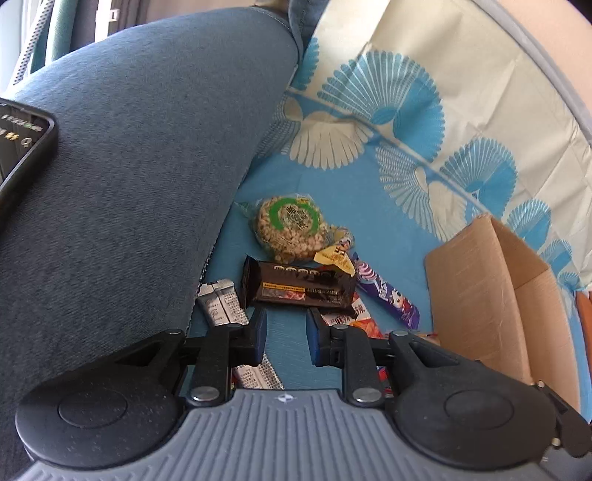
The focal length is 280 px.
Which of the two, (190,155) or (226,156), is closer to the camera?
(190,155)

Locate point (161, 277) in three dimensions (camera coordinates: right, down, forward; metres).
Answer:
(-0.053, 0.012, 0.107)

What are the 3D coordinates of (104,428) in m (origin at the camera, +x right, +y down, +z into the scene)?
(-0.041, 0.041, 0.042)

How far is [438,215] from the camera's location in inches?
18.97

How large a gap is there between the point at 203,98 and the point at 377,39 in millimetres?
381

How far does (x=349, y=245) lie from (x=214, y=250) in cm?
14.1

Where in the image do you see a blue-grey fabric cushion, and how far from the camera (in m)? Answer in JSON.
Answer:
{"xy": [140, 184], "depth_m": 0.101}

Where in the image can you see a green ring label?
(291, 227)

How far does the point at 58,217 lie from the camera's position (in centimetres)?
7.0

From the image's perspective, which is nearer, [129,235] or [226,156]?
[129,235]

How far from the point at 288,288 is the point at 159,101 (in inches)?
7.62

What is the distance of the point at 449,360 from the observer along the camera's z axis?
70mm

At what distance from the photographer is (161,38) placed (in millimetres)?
149

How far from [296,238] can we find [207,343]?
20.8 centimetres

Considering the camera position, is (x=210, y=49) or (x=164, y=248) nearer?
(x=164, y=248)

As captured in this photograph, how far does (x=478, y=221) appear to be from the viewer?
0.306 m

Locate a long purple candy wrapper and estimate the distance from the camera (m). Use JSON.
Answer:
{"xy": [385, 293], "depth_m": 0.298}

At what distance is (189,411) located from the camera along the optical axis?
54mm

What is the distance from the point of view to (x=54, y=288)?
0.210ft

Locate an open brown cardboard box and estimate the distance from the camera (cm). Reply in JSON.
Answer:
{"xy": [481, 296], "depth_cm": 26.7}

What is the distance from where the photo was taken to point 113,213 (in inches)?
3.47
